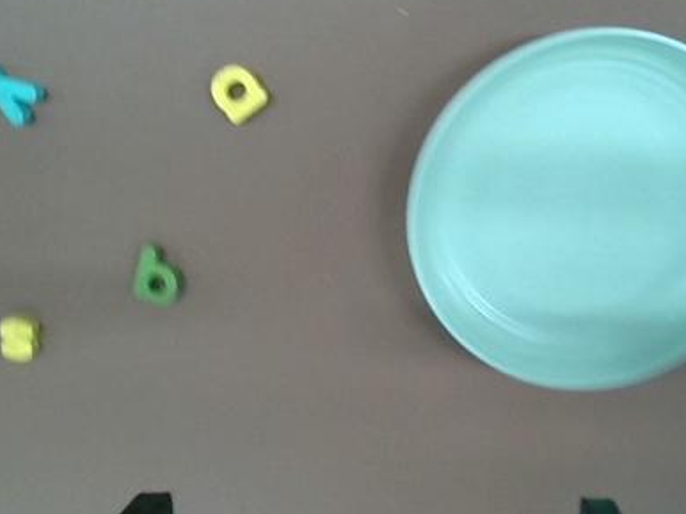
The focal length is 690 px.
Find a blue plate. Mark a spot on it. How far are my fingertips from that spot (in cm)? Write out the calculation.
Where the fingertips would meet: at (382, 513), depth ≈ 16.4 cm
Blue plate: at (594, 198), depth ≈ 38.4 cm
Ahead = object depth - fingertip depth = 38.4 - 16.4 = 22.0 cm
Right of the fingertips ≈ 10.4 cm
Down from the fingertips ≈ -9.6 cm
Total distance = √(ahead² + right² + down²) = √(22.0² + 10.4² + (-9.6)²) = 26.2 cm
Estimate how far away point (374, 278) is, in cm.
40.4
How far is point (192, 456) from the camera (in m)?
0.445
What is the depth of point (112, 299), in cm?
40.8
